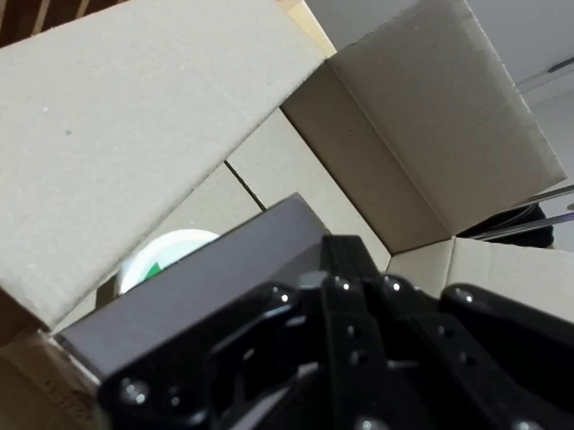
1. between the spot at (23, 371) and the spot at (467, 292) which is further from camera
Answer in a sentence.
The farther one is the spot at (23, 371).
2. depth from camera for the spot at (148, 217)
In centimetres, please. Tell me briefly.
Close to 25.8 cm.
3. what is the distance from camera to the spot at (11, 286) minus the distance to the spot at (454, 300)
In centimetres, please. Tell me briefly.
Close to 7.5 cm.
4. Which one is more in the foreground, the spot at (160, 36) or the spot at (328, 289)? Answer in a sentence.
Pretty sure it's the spot at (328, 289).
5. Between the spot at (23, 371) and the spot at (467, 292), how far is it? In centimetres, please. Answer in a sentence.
That's roughly 26.5 cm.
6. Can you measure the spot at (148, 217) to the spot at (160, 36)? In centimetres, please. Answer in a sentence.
They're about 15.7 cm apart.
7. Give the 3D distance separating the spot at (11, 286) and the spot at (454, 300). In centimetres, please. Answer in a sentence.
I get 18.8 cm.
